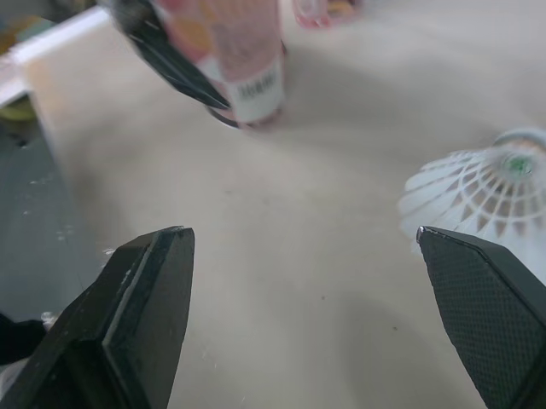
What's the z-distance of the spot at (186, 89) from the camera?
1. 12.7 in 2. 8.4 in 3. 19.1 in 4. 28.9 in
2
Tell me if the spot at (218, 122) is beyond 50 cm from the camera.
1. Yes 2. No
2
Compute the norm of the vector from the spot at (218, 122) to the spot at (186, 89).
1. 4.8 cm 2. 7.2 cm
1
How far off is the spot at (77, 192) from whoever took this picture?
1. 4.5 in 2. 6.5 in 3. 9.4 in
3
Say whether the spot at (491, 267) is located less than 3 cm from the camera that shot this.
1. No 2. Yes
1
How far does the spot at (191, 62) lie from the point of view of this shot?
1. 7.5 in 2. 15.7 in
1
